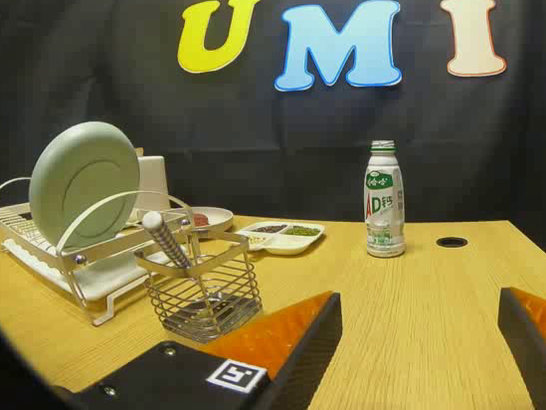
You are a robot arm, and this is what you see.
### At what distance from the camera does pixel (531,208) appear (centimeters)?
Estimated at 64.3 centimeters.

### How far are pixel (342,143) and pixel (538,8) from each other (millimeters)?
Roughly 732 millimeters.

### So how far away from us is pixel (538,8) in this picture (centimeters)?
Pixel (538,8) sits about 51.0 centimeters away.

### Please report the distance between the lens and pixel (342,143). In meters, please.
Around 0.817 meters.

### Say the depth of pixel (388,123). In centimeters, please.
Maybe 76.2 centimeters.

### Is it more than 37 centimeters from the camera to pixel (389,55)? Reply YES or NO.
YES

